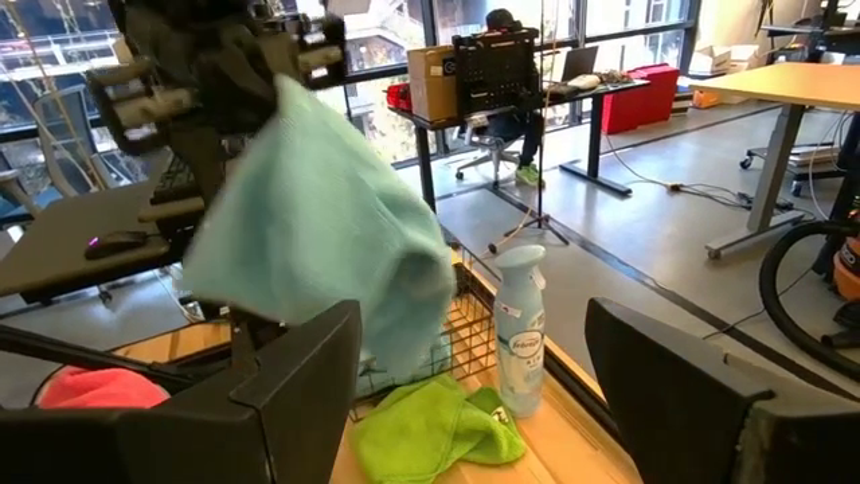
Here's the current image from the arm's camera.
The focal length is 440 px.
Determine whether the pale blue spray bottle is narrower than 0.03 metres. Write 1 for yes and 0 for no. 0
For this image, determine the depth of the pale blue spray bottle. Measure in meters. 0.501 metres
